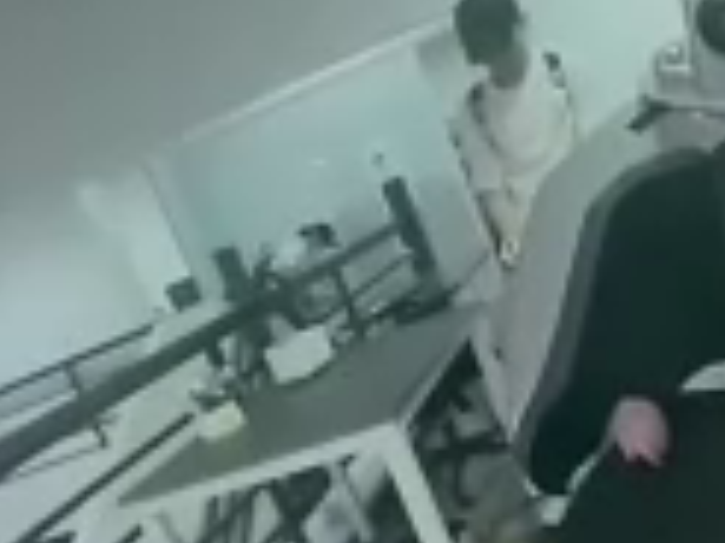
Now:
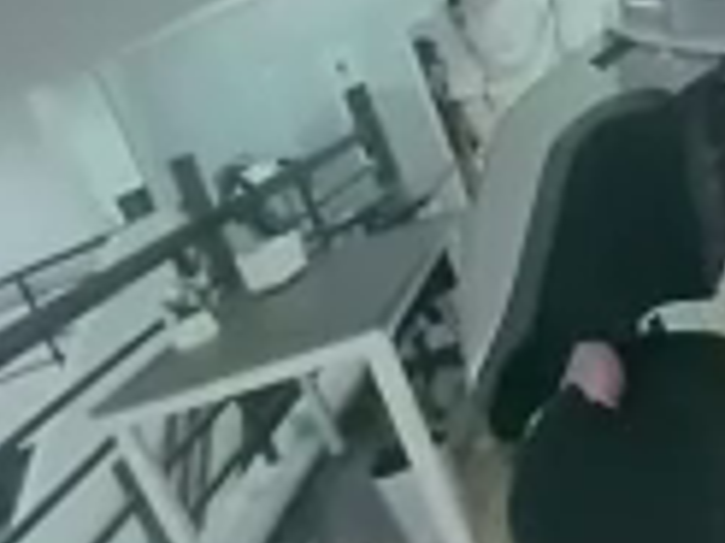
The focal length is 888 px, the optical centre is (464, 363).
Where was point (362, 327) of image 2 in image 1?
[382, 420]
